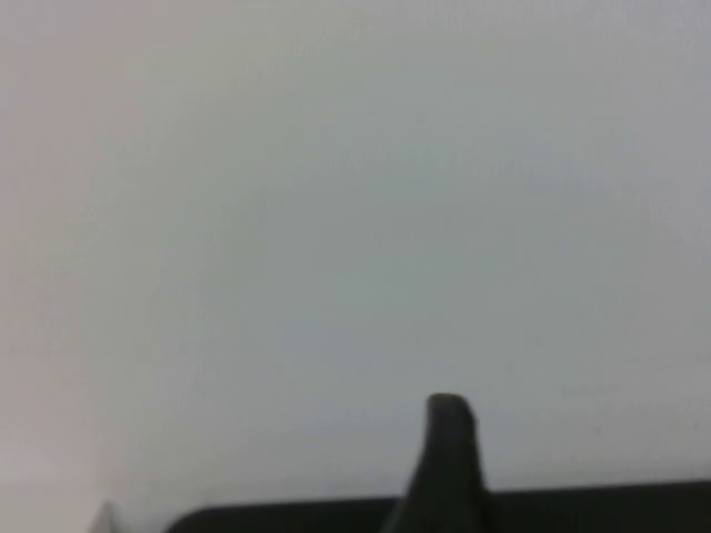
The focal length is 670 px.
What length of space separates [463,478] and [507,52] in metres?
0.35

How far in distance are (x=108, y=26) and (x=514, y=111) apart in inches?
9.25

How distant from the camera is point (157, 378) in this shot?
17.34 inches

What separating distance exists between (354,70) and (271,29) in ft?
0.17

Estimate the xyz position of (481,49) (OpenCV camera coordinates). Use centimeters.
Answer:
(7.4, -13.3, 38.7)

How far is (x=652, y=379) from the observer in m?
0.47

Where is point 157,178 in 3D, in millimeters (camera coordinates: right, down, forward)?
(-114, -61, 397)

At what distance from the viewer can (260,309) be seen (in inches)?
17.13

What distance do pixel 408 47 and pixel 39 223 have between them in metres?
0.24

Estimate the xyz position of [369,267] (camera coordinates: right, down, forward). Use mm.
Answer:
(11, -9, 432)

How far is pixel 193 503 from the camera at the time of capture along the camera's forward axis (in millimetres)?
476

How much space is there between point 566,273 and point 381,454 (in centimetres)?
17.9

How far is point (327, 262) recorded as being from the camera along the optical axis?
1.407ft

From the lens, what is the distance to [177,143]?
1.285 ft

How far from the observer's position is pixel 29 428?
44.8 cm

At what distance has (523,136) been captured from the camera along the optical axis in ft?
1.34

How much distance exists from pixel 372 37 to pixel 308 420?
253 mm

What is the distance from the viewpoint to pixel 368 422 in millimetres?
472
